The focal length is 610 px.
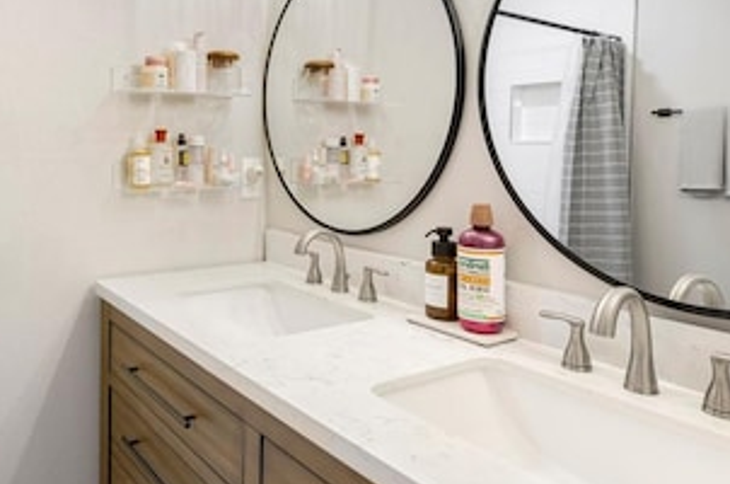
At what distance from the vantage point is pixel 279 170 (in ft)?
6.33

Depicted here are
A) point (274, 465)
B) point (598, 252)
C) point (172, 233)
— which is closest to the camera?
point (274, 465)

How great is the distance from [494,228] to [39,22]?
1262mm

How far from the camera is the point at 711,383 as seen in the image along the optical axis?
1085mm

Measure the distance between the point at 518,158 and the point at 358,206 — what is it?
51 centimetres

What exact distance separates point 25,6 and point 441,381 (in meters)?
1.36

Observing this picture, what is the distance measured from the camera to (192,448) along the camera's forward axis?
1242mm

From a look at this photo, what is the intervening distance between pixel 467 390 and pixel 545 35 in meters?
0.70

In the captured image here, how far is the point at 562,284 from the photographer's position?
51.5 inches

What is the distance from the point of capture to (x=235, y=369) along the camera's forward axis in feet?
3.54

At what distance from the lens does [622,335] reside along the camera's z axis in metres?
1.22

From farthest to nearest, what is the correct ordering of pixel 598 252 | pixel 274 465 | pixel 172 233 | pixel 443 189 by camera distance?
pixel 172 233
pixel 443 189
pixel 598 252
pixel 274 465

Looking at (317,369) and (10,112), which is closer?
(317,369)

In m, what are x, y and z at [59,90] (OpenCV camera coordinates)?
(-0.85, -0.41, 1.50)

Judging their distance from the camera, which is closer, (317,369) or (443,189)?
(317,369)

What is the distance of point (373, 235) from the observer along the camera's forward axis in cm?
169

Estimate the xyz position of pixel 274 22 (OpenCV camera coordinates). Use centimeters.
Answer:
(-30, -73, 191)

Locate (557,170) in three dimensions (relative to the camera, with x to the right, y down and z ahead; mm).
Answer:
(353, -152, 1277)

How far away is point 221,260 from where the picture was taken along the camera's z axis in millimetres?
1931

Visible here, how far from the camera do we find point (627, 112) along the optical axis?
1183 millimetres

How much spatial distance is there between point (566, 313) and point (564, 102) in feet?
1.31

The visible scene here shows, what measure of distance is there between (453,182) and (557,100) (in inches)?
12.1
